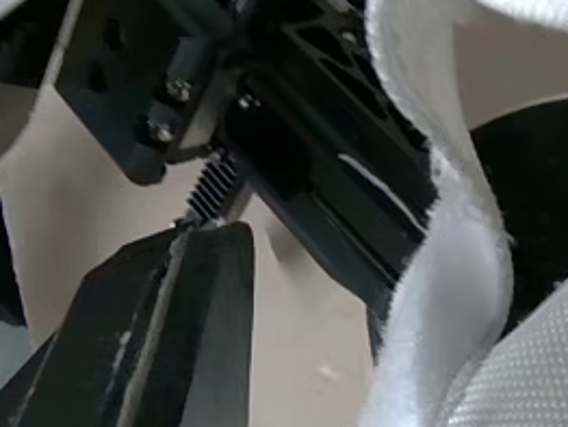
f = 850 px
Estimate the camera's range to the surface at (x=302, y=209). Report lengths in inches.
About 6.1in
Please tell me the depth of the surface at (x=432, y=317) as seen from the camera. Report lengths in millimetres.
About 103mm
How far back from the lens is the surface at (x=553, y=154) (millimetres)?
About 148mm
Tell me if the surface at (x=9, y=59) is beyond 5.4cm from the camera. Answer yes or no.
Yes
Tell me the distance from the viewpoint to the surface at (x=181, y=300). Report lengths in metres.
About 0.077m
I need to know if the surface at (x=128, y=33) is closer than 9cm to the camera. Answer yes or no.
No
